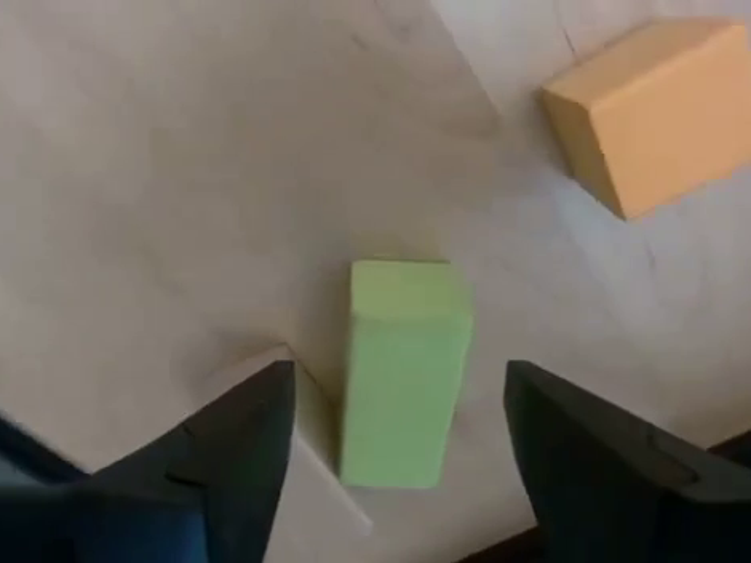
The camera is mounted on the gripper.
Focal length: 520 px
### Would a gripper starting at the left edge of the image have less or more risk of hitting the orange block @ [655, 106] than one at the right edge?
less

### Claim one: the orange block @ [655, 106] sits left of the green block @ [409, 295]. Claim two: the orange block @ [655, 106] sits right of the green block @ [409, 295]. Which claim is false, the second claim or the first claim?
the first claim

